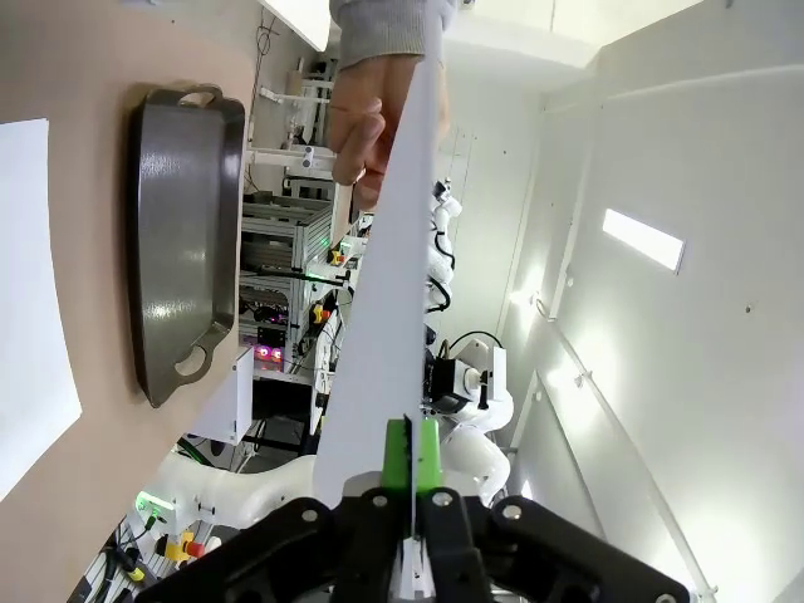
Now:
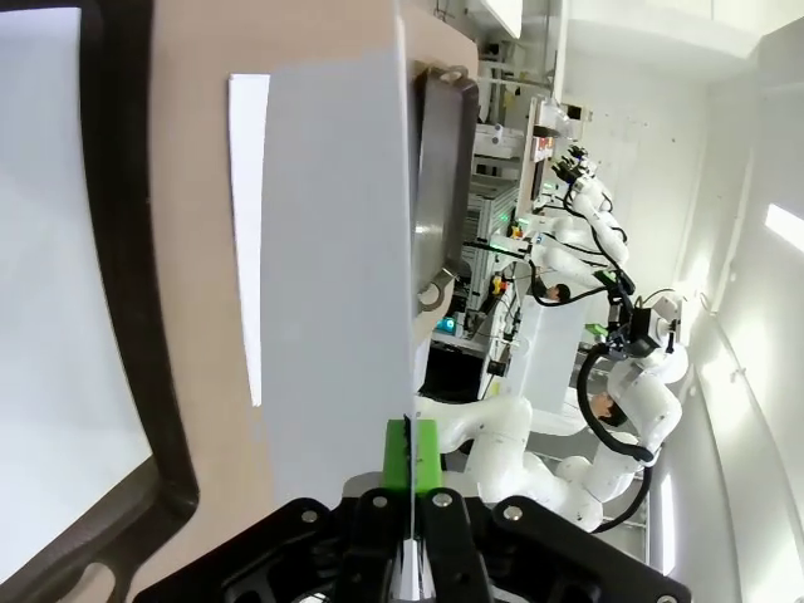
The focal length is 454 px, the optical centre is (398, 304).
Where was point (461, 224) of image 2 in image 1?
[234, 267]
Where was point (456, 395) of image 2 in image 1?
[286, 435]
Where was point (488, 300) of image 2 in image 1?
[310, 331]
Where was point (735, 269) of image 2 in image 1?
[572, 274]
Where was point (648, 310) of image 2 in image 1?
[452, 362]
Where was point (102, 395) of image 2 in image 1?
out of view
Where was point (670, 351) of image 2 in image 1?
[483, 407]
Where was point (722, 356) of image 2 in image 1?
[566, 361]
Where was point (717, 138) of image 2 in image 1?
[551, 148]
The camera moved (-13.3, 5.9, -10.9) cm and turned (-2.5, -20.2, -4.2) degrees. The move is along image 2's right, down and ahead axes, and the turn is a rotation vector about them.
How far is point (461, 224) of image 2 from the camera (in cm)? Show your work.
Same point in image 1: (234, 267)
Lens distortion: too large to triangulate
Depth ~ 88.0 cm
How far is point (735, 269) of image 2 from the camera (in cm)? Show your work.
Same point in image 1: (572, 274)
Lens distortion: too large to triangulate
Depth ~ 332.9 cm
